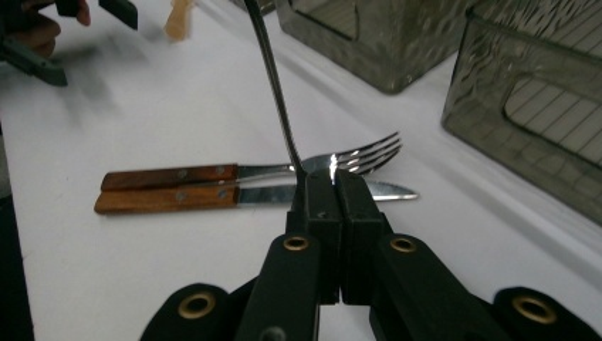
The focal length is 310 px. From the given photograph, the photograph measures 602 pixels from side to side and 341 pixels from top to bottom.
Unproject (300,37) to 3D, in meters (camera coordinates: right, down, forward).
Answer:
(0.000, -0.121, 0.279)

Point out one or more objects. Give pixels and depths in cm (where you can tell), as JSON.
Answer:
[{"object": "metal spoon", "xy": [274, 85]}, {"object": "wood-handled knife", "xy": [234, 195], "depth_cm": 18.8}, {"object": "wood-handled fork", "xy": [249, 171], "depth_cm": 19.9}]

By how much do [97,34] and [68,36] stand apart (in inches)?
1.67

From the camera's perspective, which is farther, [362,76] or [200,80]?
[200,80]

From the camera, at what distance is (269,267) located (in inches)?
2.48

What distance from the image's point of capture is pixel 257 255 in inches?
6.77

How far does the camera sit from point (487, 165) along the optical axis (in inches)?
7.17

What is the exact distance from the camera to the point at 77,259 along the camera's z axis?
7.55 inches

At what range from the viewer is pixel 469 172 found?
0.181 metres

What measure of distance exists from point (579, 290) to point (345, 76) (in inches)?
7.53

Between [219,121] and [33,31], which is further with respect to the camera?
[33,31]

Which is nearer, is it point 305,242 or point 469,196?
point 305,242

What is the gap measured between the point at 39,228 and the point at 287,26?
9.98 inches

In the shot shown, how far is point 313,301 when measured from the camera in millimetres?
54

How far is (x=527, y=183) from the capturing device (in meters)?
0.171

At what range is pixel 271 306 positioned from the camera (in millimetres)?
53

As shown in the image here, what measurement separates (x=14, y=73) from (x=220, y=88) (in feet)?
0.897

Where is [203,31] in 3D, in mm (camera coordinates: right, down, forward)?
(-103, -149, 328)
